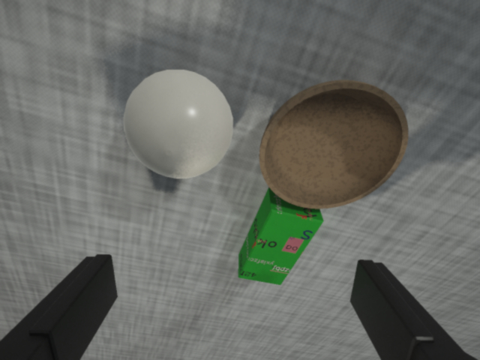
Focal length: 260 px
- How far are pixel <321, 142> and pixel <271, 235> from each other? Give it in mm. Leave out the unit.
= 55
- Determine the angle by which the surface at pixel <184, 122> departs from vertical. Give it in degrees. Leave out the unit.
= 55
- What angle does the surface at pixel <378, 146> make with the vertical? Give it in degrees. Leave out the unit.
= 37
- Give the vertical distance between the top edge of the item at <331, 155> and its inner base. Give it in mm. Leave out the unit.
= 14
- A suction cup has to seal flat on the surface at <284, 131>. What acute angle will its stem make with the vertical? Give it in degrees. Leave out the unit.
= 0
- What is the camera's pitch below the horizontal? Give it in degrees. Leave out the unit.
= 53
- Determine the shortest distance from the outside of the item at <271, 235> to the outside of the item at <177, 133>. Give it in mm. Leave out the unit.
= 39
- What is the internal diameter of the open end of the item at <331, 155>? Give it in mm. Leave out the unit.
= 57
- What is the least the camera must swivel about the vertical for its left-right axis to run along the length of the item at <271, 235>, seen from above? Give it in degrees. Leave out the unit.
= 74
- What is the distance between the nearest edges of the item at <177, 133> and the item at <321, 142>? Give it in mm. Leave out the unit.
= 13
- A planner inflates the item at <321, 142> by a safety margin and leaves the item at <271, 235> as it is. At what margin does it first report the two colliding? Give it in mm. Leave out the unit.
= 5
